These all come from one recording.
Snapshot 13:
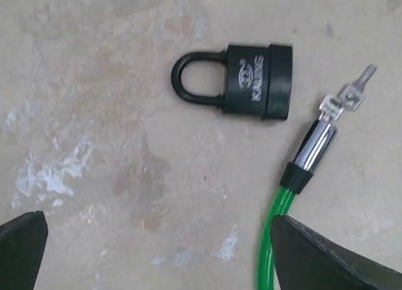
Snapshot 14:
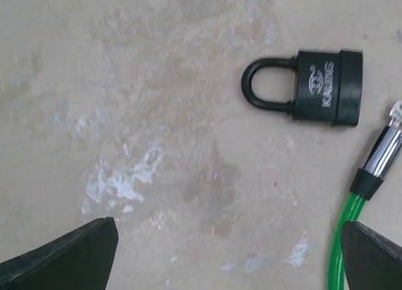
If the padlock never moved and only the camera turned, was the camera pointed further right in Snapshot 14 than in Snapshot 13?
no
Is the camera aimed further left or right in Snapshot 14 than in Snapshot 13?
left
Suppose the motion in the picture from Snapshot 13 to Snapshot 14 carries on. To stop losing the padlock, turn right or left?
right
